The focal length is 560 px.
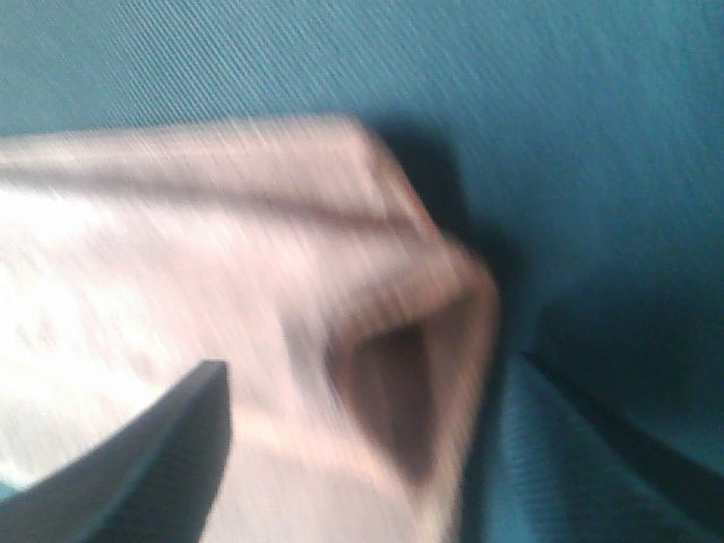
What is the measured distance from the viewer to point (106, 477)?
75mm

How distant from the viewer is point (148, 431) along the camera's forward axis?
0.09 metres

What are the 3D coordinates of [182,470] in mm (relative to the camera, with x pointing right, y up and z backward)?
(-29, -35, -91)

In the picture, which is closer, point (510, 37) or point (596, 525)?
point (596, 525)

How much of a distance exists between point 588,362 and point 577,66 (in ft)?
0.20

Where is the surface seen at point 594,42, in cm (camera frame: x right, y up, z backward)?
(4.5, 4.0, -11.0)

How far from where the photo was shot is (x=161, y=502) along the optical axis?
0.08 metres

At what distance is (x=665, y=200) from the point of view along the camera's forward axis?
11.0 centimetres

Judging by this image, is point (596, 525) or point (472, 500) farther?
point (472, 500)

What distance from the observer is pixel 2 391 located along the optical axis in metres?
0.21

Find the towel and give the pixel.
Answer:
[227, 284]

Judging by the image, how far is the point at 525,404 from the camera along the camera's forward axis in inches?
4.19

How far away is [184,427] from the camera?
92 mm

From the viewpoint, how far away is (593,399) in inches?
3.80

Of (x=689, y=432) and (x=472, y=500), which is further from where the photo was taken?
(x=472, y=500)

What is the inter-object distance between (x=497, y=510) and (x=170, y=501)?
3.56 inches

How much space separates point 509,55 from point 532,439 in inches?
2.98

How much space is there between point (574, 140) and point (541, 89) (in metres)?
0.01
